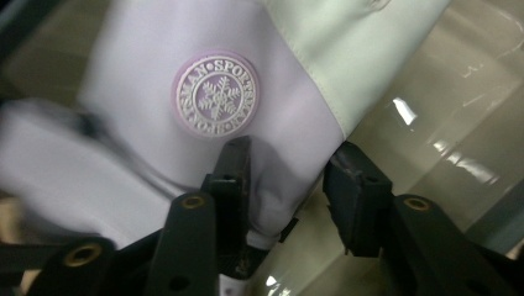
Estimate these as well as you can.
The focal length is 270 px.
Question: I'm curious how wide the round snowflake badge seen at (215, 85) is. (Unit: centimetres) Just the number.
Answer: 2.7

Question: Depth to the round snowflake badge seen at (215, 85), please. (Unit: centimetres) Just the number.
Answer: 8.6

